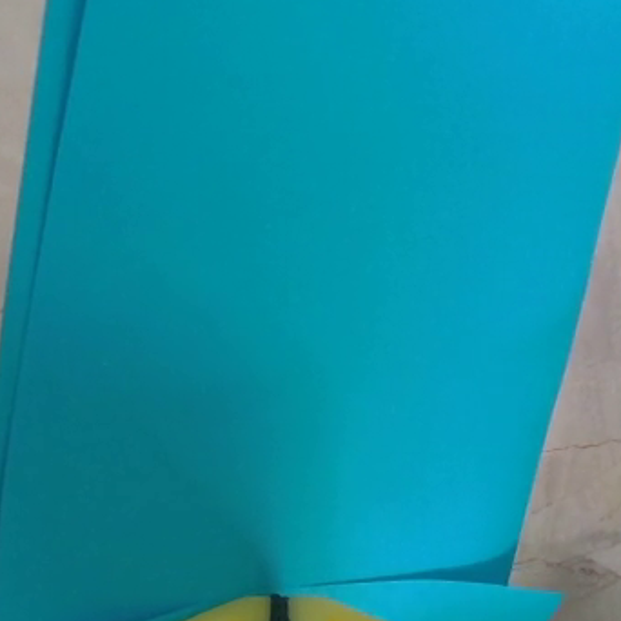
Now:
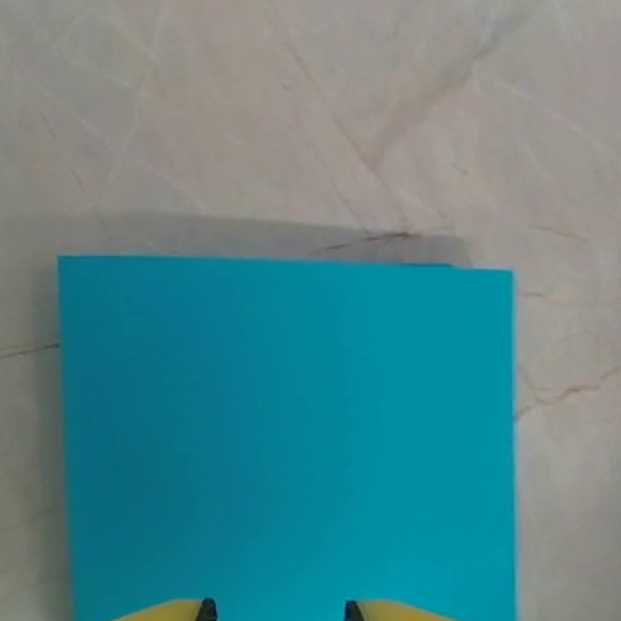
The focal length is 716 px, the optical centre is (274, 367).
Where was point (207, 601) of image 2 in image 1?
on the gripper
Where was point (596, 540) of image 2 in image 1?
out of view
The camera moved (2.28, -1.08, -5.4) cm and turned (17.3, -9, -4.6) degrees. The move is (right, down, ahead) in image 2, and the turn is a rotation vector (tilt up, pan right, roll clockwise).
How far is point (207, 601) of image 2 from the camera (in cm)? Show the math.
Match in image 1: it moves with the camera, so can't triangulate
Estimated depth: about 9.2 cm
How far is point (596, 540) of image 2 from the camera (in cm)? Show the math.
Match in image 1: out of view, so can't triangulate
Estimated depth: about 19.0 cm
